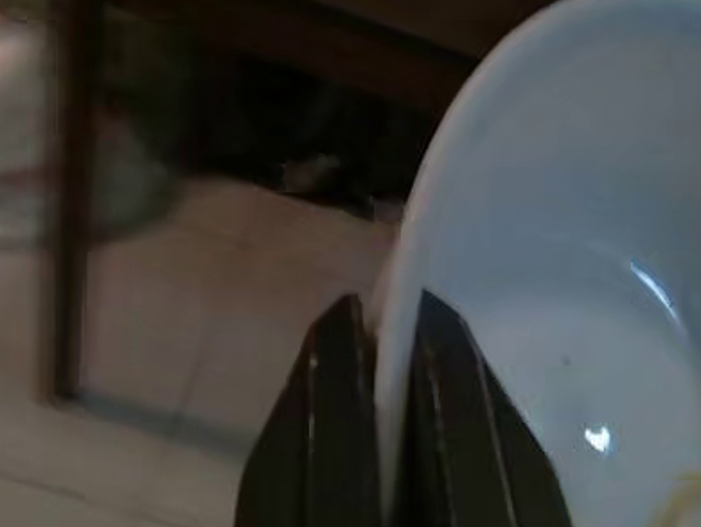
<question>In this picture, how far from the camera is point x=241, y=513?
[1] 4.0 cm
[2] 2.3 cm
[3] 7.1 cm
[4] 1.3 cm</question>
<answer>3</answer>
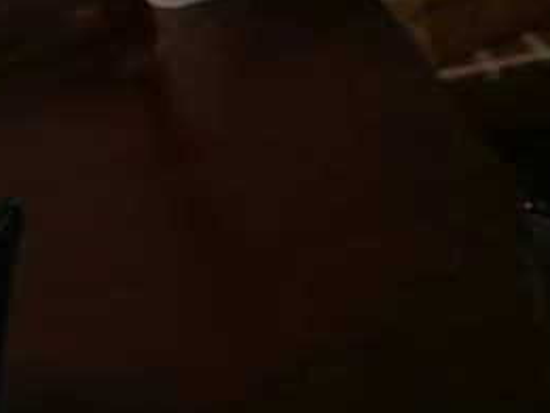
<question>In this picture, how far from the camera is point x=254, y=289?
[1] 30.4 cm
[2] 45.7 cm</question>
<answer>1</answer>
